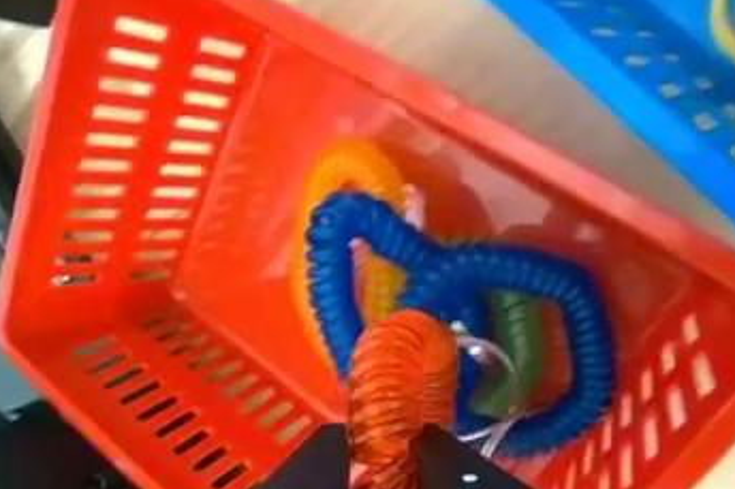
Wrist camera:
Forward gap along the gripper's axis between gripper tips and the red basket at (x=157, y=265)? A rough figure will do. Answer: approximately 0.11 m
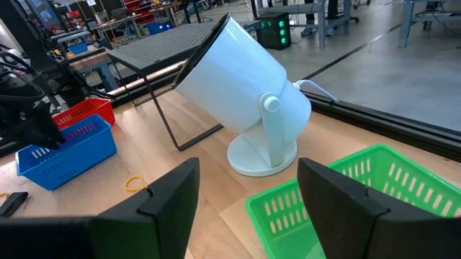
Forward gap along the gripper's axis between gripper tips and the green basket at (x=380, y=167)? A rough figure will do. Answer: approximately 0.11 m
